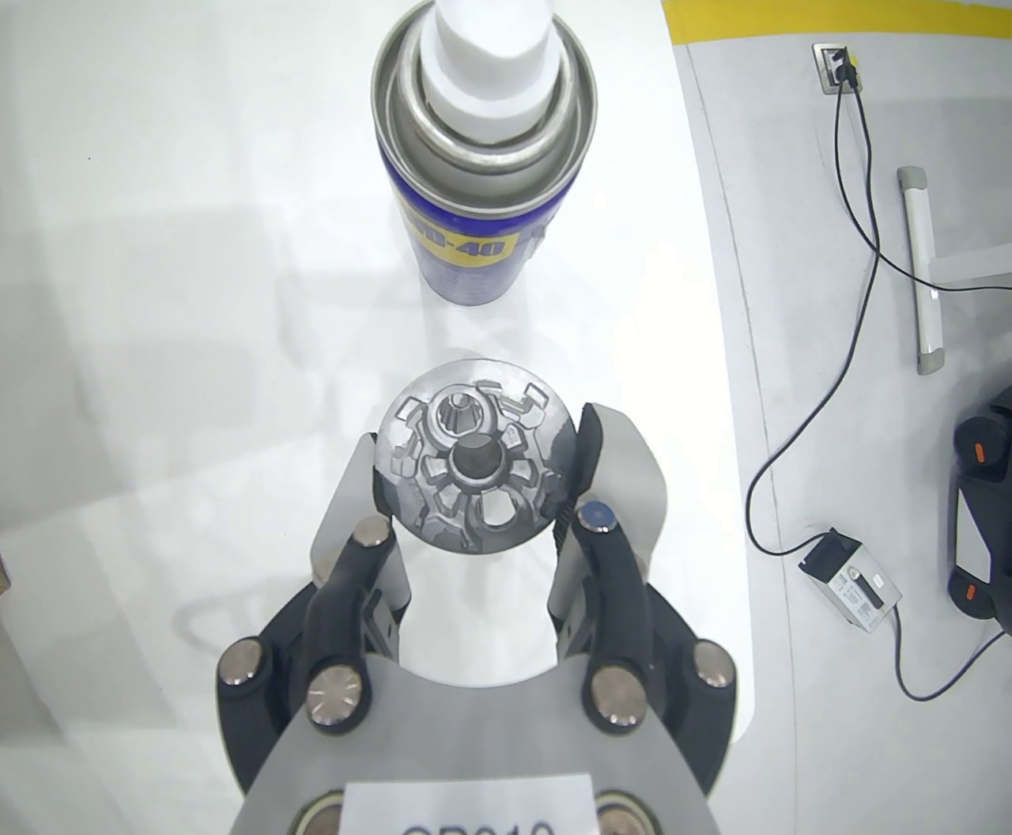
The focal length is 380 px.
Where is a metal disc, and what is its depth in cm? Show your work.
Location: (475, 459)
Endpoints: (376, 456), (574, 456)
Size in pixels = 574 − 376 = 198 px
Real size ≈ 5.5 cm
Distance from the camera = focal length × real size / size in pixels = 380 × 5.5 / 198 = 10.6 cm
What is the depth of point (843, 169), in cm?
74.7
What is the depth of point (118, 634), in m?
0.178
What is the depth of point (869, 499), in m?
0.832
